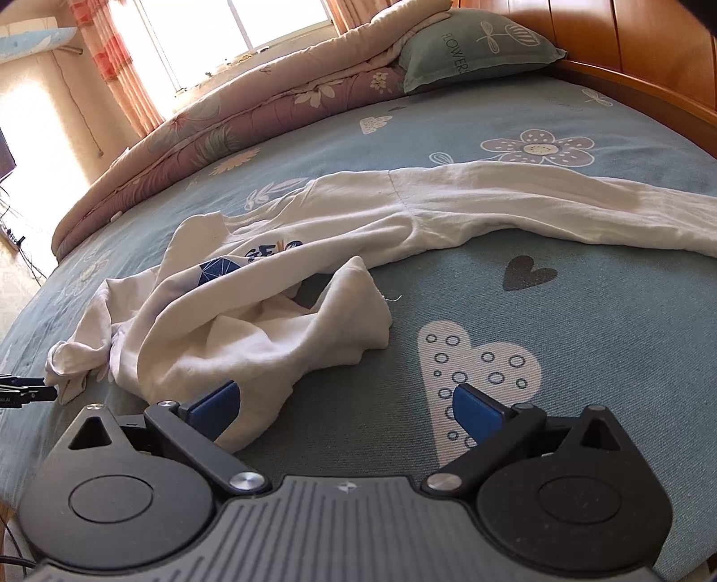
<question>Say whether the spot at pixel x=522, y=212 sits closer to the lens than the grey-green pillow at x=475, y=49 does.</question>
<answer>Yes.</answer>
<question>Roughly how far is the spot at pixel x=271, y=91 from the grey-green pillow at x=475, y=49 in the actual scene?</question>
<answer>22.7 inches.</answer>
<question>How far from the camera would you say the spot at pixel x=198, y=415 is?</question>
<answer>3.8 inches.</answer>
